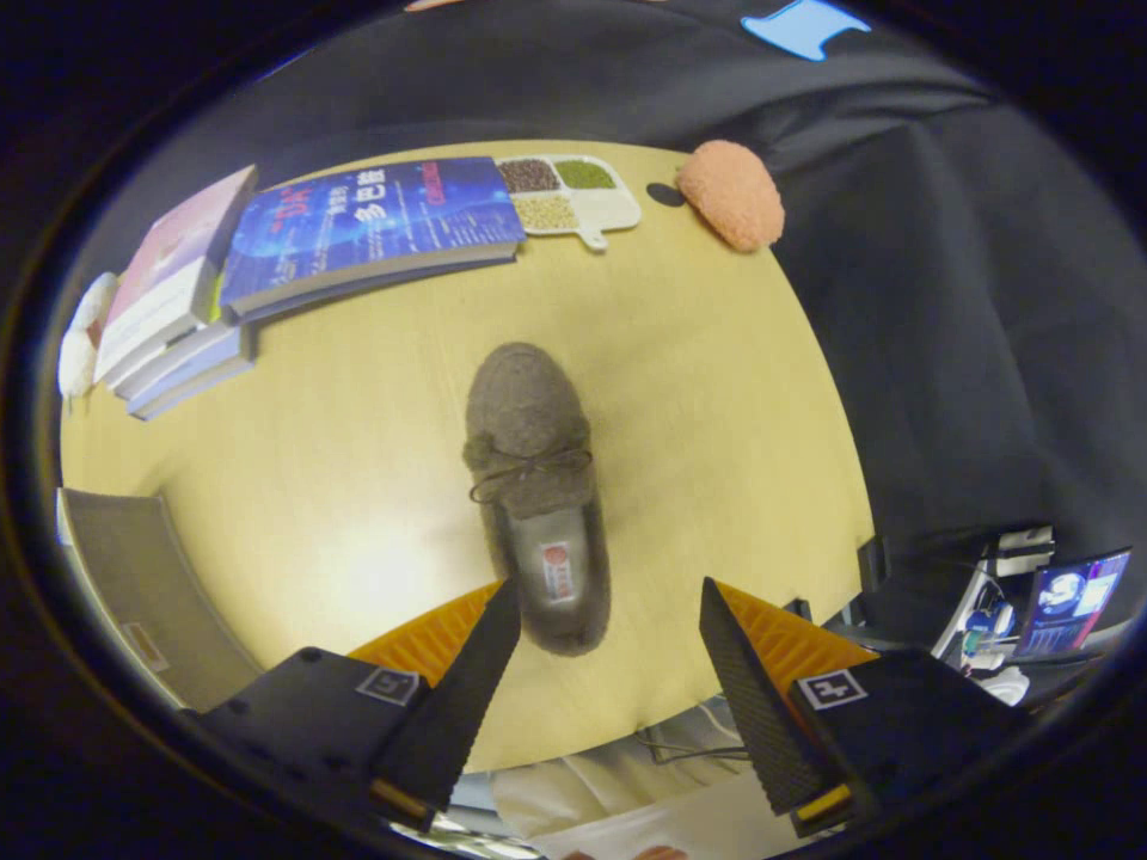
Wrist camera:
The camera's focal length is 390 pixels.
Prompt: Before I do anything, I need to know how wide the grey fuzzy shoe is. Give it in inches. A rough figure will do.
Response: 3 inches

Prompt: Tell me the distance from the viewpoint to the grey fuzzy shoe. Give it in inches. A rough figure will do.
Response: 9 inches

